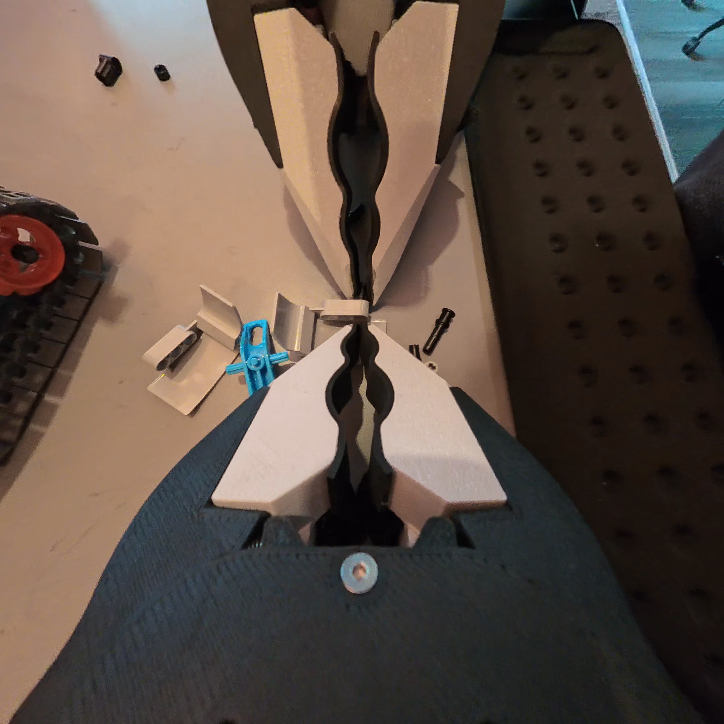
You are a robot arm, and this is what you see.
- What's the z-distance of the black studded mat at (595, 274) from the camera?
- Roughly 14 cm from the viewpoint.
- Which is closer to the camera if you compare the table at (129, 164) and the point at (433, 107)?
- The point at (433, 107), I think.
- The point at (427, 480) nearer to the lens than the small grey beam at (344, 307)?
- Yes.
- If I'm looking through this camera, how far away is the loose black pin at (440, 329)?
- It's about 15 cm away.
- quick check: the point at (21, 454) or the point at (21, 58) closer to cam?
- That's the point at (21, 454).
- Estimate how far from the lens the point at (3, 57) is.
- The camera is 18 cm from the point at (3, 57).
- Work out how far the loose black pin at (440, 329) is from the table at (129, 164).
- It comes to 20 cm.
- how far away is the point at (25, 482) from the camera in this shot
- Depth: 13 cm.
